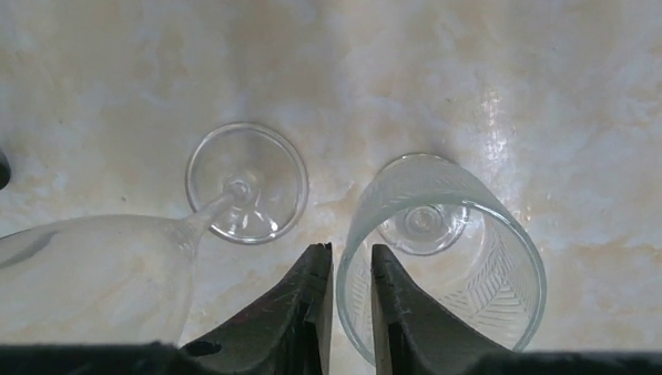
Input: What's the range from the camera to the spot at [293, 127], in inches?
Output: 10.3 in.
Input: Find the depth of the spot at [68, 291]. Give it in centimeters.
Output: 30.3 cm.
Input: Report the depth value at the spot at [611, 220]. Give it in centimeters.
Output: 25.0 cm.
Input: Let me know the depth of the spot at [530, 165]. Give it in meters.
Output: 0.249 m.
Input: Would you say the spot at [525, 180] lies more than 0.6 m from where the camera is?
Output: No.
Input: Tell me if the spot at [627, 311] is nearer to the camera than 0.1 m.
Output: No.
